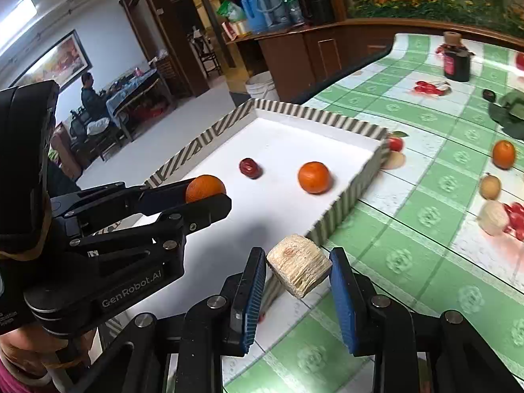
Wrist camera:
If a plate must go to the left of both the small orange at (501, 155) and the beige chunk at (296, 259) in the image, which one must it go beside, the small orange at (501, 155) or the beige chunk? the beige chunk
If the beige chunk and the small orange at (501, 155) swapped places, would the beige chunk look bigger to the camera afterward? no
Drawing a vertical line through the beige chunk, how many of the small orange at (501, 155) and the beige chunk lie strictly to its left in the picture: none or one? none
Which statement about distance from the camera is false: the small orange at (501, 155) is nearer or the beige chunk is nearer? the small orange is nearer
